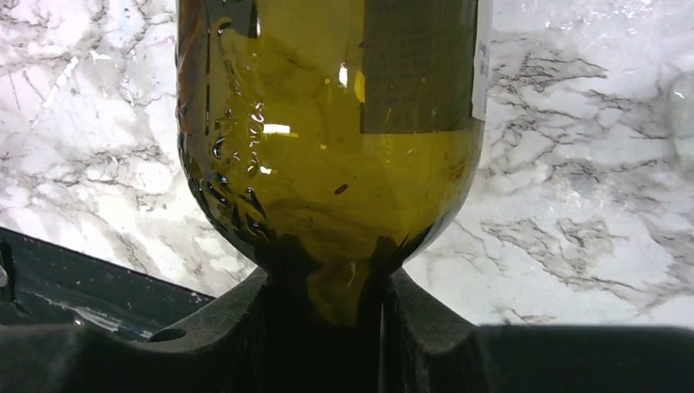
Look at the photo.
sensor-to-pixel <53, 259> distance (inches): 15.2
pixel <371, 245> vs pixel <160, 155> nearer camera: pixel <371, 245>
pixel <111, 108> ↔ pixel <160, 155> distance (inches): 2.0
farther from viewpoint pixel <280, 219> vs pixel <657, 72>: pixel <657, 72>
distance camera to pixel <336, 244> (inches): 3.8
